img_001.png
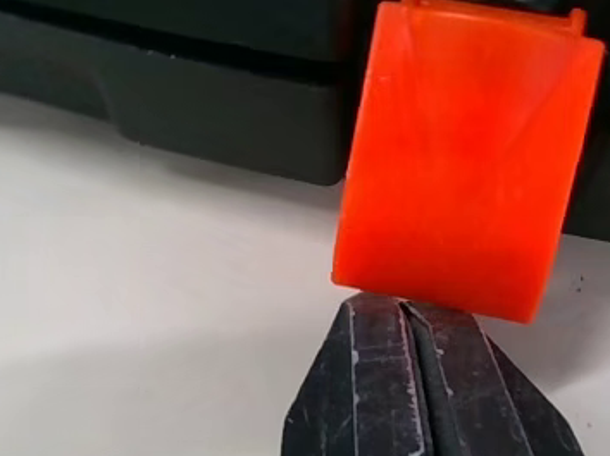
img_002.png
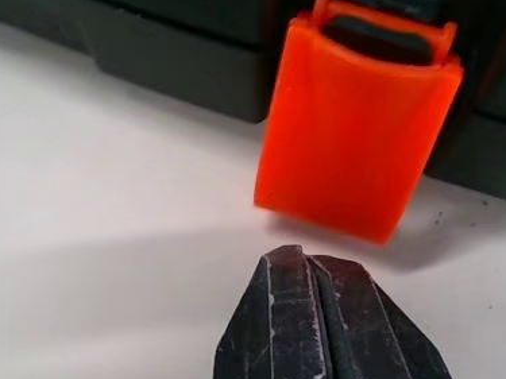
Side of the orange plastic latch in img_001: right.
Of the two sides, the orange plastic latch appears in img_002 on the right.
